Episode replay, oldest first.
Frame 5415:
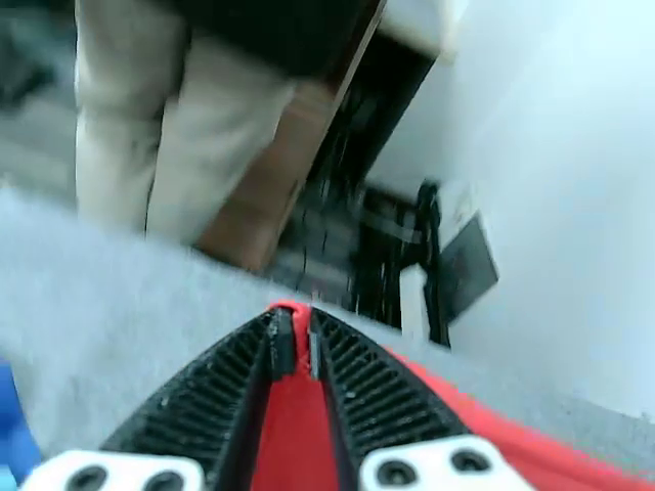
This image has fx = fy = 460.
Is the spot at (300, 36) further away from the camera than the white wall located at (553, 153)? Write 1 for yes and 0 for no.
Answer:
0
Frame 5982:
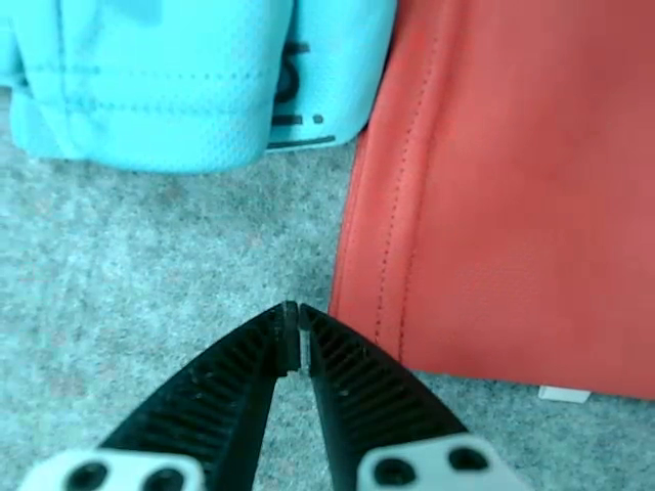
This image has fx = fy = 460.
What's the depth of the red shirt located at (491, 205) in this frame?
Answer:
From where the picture was taken, the red shirt located at (491, 205) is about 5 inches away.
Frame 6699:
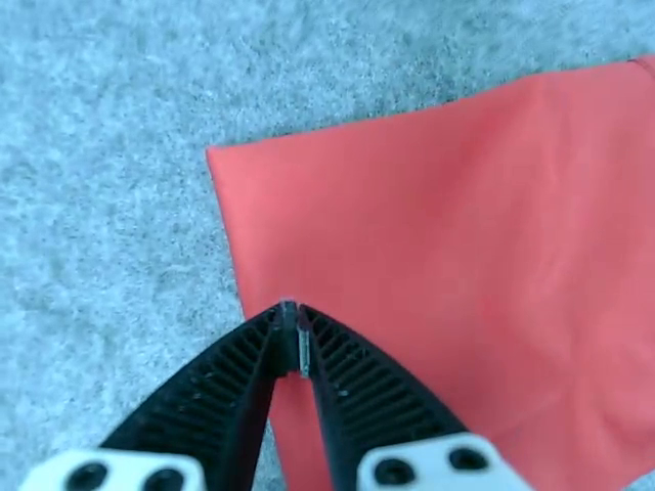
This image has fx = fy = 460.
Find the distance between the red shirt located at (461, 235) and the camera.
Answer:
The red shirt located at (461, 235) sits 7 inches from the camera.
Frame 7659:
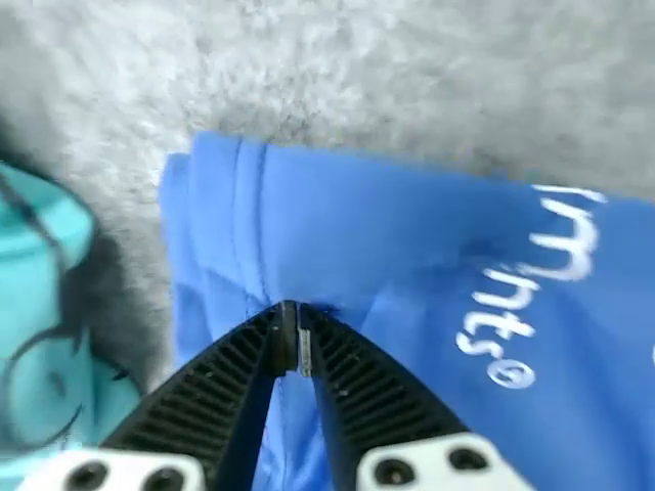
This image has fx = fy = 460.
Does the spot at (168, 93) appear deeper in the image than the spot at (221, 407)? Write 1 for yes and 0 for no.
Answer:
1
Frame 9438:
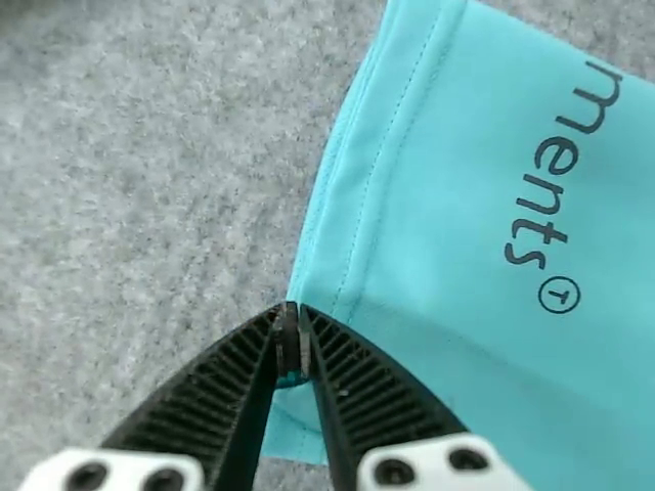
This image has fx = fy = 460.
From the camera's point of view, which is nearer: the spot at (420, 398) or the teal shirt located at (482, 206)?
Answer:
Depth-wise, of the spot at (420, 398) and the teal shirt located at (482, 206), the nearer is the spot at (420, 398).
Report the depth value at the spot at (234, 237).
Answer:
Relative to the camera, the spot at (234, 237) sits at a depth of 6 inches.
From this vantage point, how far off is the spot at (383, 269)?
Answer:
The camera depth at the spot at (383, 269) is 5 inches.
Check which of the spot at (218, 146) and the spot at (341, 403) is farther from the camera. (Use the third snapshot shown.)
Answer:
Out of the spot at (218, 146) and the spot at (341, 403), the one further from the camera is the spot at (218, 146).
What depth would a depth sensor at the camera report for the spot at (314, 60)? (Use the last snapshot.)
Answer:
The depth of the spot at (314, 60) is 6 inches.
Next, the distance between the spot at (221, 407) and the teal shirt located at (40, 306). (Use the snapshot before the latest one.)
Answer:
The teal shirt located at (40, 306) lies at a distance from the spot at (221, 407) of about 2 inches.
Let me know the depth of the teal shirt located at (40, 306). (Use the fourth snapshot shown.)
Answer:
The z-distance from the camera to the teal shirt located at (40, 306) is 4 inches.
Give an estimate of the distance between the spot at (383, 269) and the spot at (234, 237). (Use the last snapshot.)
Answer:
Taking depth into account, the spot at (383, 269) and the spot at (234, 237) are 2 inches apart.
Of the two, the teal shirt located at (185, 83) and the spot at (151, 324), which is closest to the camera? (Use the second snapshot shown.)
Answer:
Of the spot at (151, 324) and the teal shirt located at (185, 83), the one nearer the lens is the teal shirt located at (185, 83).
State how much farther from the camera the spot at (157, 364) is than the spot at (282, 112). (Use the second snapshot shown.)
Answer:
Measured from the camera, the spot at (157, 364) sits behind the spot at (282, 112) by 1 inch.
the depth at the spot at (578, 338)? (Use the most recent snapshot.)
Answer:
The spot at (578, 338) is at a depth of 5 inches.
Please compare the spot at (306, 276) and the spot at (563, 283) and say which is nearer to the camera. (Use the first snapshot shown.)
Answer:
Of the spot at (563, 283) and the spot at (306, 276), the one nearer the lens is the spot at (563, 283).
